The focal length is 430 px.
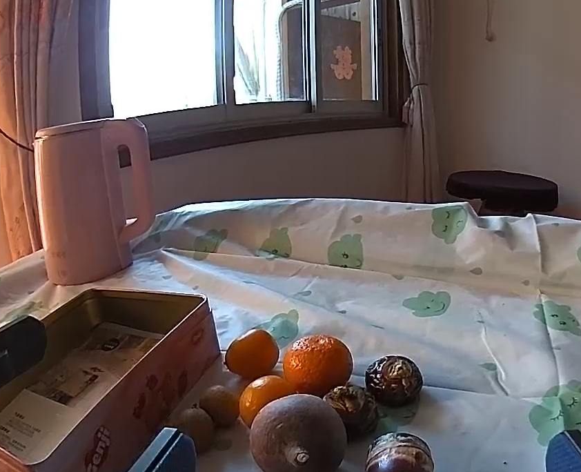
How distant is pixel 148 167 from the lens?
1.796 ft

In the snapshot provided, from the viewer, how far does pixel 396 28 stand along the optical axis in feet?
7.395

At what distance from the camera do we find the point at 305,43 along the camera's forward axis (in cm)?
191.5

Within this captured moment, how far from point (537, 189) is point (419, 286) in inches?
69.61

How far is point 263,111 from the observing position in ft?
5.835

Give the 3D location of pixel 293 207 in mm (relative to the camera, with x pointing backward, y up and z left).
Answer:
(-559, 38, -4)

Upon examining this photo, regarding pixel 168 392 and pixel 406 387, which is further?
pixel 168 392

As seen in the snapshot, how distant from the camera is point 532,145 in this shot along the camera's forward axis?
7.113 feet

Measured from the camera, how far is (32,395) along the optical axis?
0.292m

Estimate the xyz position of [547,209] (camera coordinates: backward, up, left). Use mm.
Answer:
(-1850, 177, -1271)

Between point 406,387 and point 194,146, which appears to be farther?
point 194,146

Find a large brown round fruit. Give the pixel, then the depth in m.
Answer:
[297,439], 0.181 m

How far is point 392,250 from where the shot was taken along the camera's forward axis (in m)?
0.467

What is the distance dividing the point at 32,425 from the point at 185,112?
1394 millimetres

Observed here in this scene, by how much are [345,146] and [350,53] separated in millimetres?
603

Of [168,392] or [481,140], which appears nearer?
[168,392]

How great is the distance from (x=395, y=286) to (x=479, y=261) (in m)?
0.095

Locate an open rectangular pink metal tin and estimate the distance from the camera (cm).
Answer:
[110,428], 20.9 cm

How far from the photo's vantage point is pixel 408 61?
224.2cm
